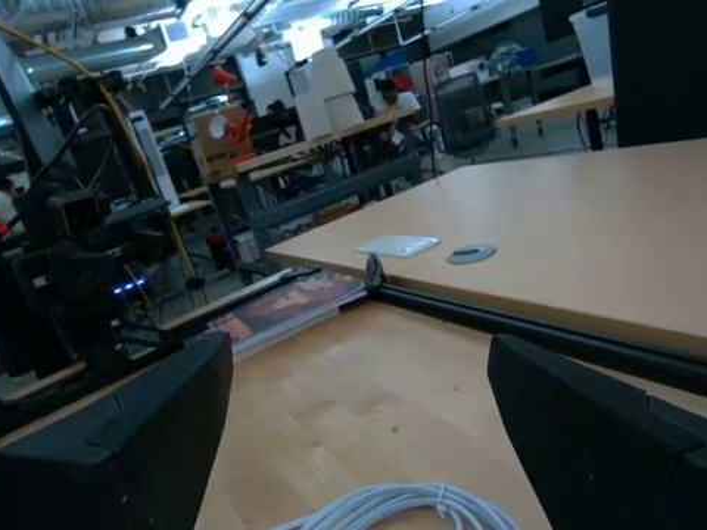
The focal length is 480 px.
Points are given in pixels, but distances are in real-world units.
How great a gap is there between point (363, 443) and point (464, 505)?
11.6cm

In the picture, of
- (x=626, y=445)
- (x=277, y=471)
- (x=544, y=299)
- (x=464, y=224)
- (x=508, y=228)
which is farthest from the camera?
(x=464, y=224)

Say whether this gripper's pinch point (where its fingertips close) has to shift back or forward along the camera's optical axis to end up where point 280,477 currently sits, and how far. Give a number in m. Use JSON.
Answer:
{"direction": "forward", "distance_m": 0.275}

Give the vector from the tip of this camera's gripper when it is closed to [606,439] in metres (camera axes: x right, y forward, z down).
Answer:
(0.035, -0.037, 0.006)

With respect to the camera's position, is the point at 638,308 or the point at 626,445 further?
the point at 638,308

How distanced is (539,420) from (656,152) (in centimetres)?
109.6

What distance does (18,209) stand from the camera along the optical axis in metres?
0.550

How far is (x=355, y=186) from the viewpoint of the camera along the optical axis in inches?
110.69

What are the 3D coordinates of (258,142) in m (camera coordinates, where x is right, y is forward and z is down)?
(-0.523, 2.606, -0.673)

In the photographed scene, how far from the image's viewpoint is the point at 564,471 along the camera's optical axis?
8.3 cm

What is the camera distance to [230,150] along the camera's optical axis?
247.9 cm

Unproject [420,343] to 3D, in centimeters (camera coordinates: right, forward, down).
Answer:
(7.2, 53.3, 8.6)

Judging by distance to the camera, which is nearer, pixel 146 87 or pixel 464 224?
pixel 464 224

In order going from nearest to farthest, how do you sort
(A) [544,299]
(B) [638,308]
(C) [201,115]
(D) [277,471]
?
(D) [277,471]
(B) [638,308]
(A) [544,299]
(C) [201,115]

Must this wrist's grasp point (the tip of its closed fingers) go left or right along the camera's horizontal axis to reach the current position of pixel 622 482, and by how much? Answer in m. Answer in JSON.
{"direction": "right", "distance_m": 0.036}

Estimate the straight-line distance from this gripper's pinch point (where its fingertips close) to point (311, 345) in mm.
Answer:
508

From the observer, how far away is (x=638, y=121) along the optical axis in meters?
1.096

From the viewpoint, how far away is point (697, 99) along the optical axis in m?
0.997

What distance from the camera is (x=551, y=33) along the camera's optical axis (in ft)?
13.559

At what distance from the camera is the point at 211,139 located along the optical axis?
8.091 feet

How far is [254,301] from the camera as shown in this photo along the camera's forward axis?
0.773 meters

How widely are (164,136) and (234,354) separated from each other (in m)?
4.937

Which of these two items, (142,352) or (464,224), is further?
(464,224)

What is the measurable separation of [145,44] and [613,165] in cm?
541.9

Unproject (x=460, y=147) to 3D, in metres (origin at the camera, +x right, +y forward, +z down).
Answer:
(0.788, 3.665, -0.873)

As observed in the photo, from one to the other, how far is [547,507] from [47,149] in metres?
1.125

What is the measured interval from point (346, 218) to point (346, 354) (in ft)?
2.601
